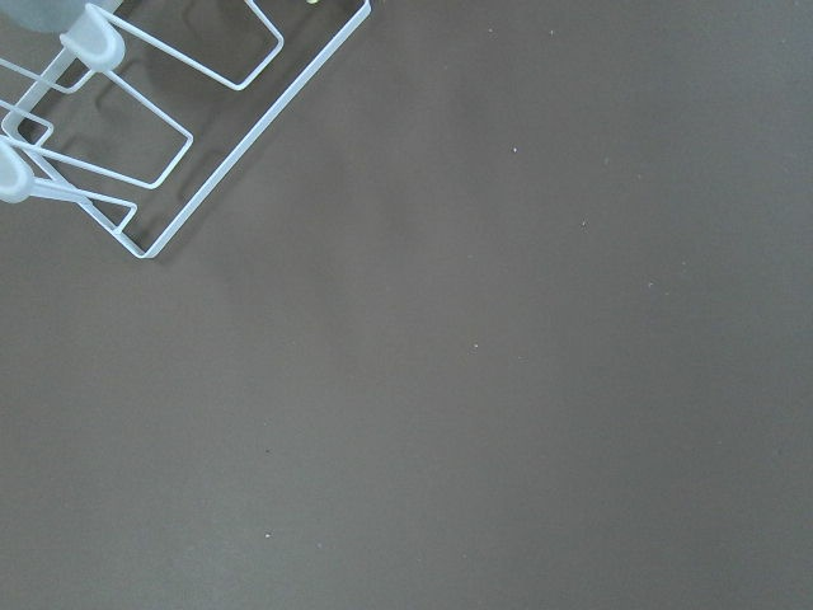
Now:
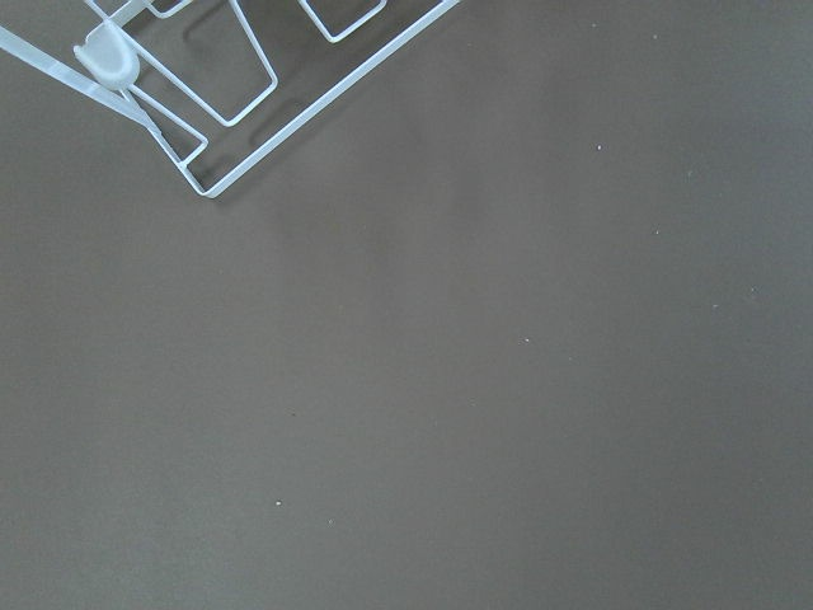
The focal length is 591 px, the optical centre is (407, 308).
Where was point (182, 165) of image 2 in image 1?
[117, 232]
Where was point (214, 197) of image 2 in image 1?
[153, 257]
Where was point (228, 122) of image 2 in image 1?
[151, 185]
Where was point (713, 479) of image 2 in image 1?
[674, 449]
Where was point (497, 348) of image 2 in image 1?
[449, 358]
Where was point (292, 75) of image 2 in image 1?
[206, 128]
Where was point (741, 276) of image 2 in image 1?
[671, 252]
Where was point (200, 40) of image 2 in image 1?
[112, 107]
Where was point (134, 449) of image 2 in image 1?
[123, 507]
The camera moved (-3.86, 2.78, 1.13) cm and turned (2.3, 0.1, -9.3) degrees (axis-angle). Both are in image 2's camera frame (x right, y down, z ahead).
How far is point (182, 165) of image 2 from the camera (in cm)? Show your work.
Match in image 1: (117, 232)
Lens distortion: small
Corrected for the turn = (117, 232) rotated by (-2.3, -0.1, 9.3) degrees = (132, 210)
Parallax in x = 132 - 182 = -50 px
Pixels from centre = 132 - 407 = -275 px
Depth = (focal length * move right - pixels from centre * move ahead) / parallax = (591 * (-3.86) - (-275) * 1.13) / (-50) = (-2281.26 - (-310.75)) / (-50) = -1970.51 / (-50) = 39.4 cm
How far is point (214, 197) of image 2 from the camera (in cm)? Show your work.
Match in image 1: (153, 257)
Lens distortion: small
Corrected for the turn = (153, 257) rotated by (-2.3, -0.1, 9.3) degrees = (162, 240)
Parallax in x = 162 - 214 = -52 px
Pixels from centre = 162 - 407 = -245 px
Depth = (focal length * move right - pixels from centre * move ahead) / parallax = (591 * (-3.86) - (-245) * 1.13) / (-52) = (-2281.26 - (-276.85)) / (-52) = -2004.41 / (-52) = 38.5 cm
